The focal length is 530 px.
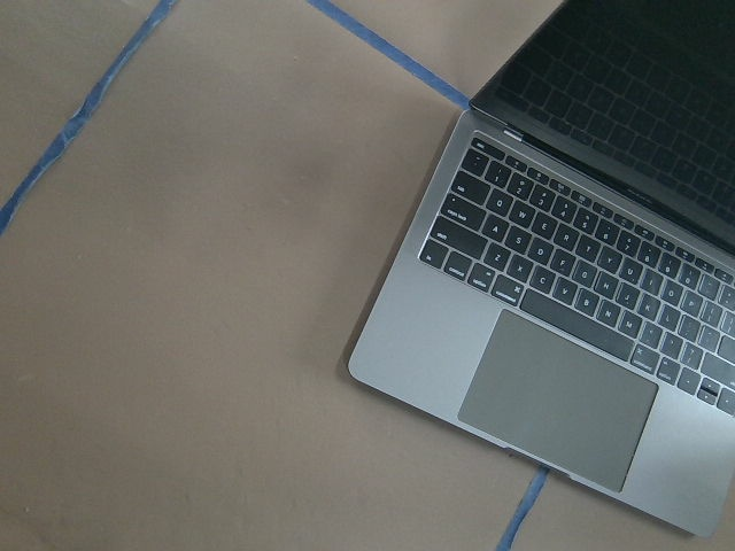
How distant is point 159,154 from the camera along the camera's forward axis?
35.7cm

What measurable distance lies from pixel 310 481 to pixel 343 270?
0.473ft

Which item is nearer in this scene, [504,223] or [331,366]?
[331,366]

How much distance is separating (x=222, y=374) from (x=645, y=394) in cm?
31.0

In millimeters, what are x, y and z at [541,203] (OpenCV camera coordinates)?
(130, -56, 399)

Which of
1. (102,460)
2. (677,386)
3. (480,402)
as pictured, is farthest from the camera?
(677,386)

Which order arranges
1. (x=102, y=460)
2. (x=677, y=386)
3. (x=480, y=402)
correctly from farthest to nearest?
(x=677, y=386) > (x=480, y=402) > (x=102, y=460)

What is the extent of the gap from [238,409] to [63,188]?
182mm

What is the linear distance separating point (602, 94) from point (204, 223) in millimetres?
272

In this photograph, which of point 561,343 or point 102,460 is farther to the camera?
point 561,343

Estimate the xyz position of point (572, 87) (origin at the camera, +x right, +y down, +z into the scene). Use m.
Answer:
(0.130, -0.122, 0.341)

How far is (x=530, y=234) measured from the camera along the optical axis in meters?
0.395

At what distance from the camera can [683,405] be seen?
0.406 meters

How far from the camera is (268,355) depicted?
1.178 feet

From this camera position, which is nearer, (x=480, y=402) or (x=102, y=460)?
(x=102, y=460)

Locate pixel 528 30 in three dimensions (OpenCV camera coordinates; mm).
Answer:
(126, -194, 417)

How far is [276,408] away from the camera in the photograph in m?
0.357

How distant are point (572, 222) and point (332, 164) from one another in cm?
18.5

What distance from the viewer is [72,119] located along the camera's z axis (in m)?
0.349

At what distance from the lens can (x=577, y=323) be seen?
396 millimetres

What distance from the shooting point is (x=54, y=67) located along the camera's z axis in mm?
350

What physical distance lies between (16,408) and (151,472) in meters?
0.091

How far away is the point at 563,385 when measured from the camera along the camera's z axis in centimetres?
39.0
